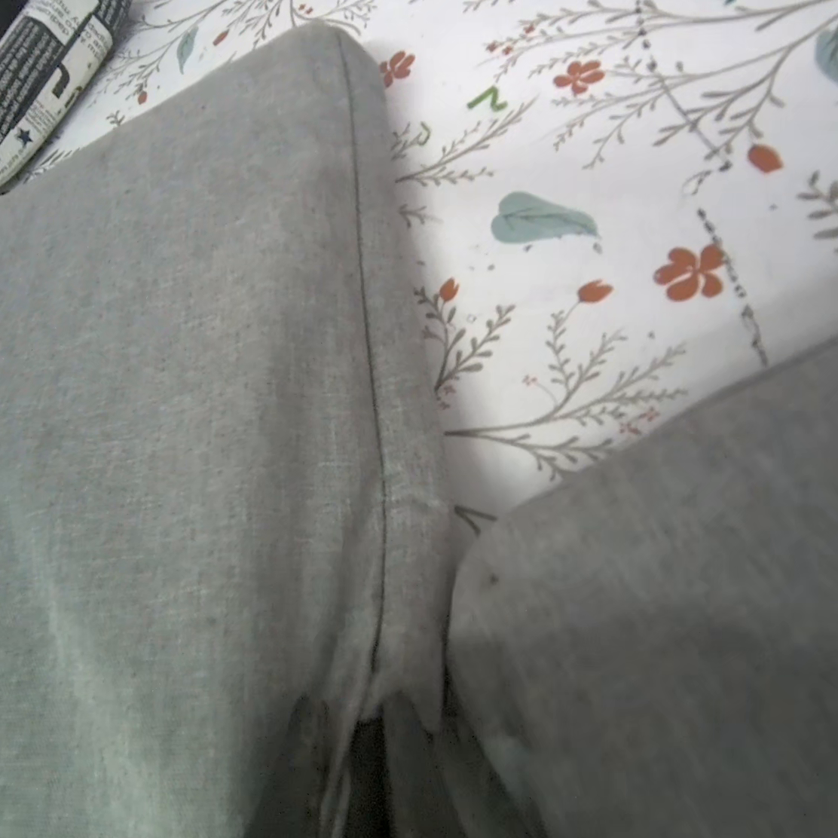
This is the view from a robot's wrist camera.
After a 1.9 cm push forward along its pointing axis, is the end effector still shy of the grey fabric at (x=66, y=516)? Yes or no?
Answer: yes
Say the move that gets the fingers lined up with the grey fabric at (x=66, y=516). Report lengths in centimetres.
Answer: That's 7.5 cm to the left and 1.5 cm up.
